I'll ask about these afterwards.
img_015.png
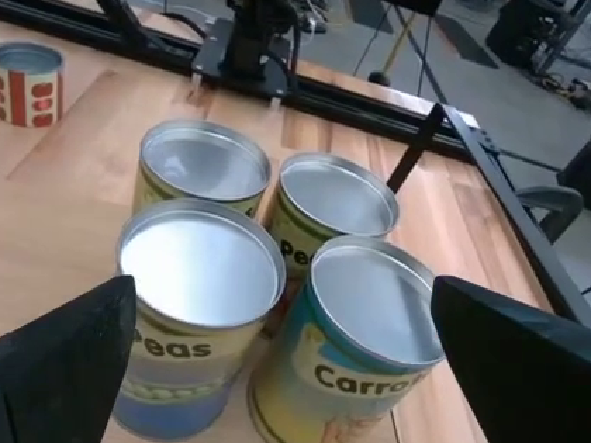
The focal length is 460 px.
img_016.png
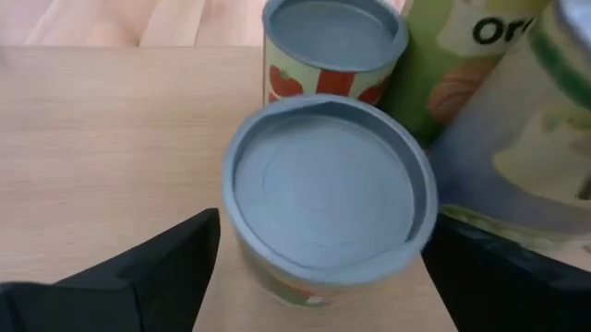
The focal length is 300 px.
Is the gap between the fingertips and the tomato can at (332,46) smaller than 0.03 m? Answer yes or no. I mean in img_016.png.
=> No
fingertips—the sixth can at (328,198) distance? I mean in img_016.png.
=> Something like 0.025 m.
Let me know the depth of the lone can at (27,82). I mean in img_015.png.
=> The lone can at (27,82) sits about 0.408 m away.
